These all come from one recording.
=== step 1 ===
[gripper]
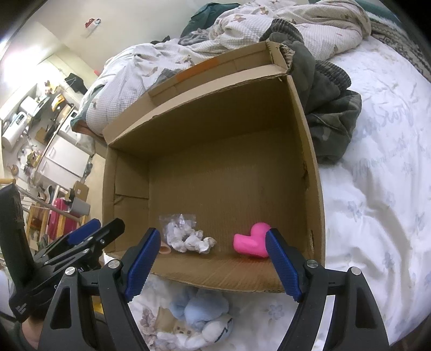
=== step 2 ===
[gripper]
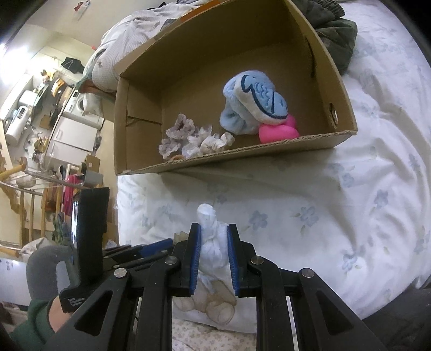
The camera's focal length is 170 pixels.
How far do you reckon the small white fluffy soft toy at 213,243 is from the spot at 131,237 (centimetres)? Approximately 26.3 centimetres
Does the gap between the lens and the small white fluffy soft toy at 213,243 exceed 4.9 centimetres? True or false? True
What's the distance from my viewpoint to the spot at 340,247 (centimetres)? Approximately 12.7 centimetres
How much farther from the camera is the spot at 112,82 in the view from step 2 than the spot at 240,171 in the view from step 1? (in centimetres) 16.8 centimetres
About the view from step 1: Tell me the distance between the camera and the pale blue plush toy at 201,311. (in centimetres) Approximately 14.9 centimetres
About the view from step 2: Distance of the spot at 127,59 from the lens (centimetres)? Approximately 21.9 centimetres
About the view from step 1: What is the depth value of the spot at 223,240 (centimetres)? Approximately 22.6 centimetres
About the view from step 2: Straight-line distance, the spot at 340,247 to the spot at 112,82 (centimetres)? Approximately 69.4 centimetres
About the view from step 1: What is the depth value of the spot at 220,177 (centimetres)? Approximately 24.7 centimetres
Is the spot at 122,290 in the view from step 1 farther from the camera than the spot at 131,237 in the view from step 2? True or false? False
